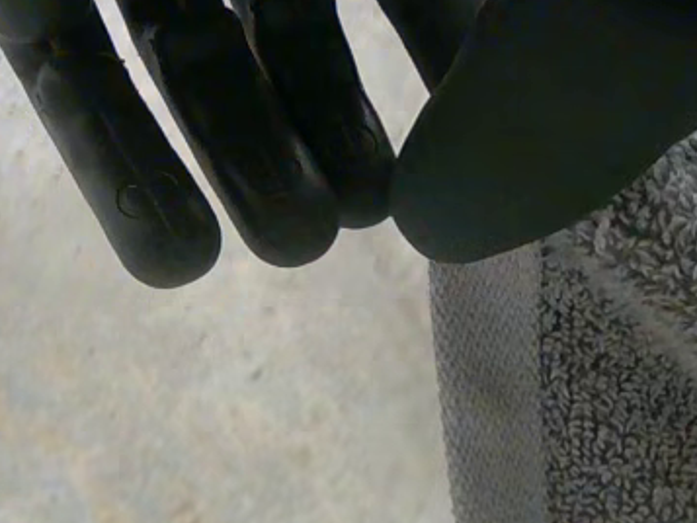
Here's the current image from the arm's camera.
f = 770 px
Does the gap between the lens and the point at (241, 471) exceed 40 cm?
Yes
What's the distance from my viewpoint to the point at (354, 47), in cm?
The camera is 82.3 cm from the point at (354, 47).
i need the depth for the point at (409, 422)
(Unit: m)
It's 0.705 m away.
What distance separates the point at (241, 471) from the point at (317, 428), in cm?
Somewhere around 7.7 cm.
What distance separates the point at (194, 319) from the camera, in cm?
Somewhere near 71.6 cm.
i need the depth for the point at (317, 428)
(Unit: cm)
The point at (317, 428) sits about 69.6 cm away.
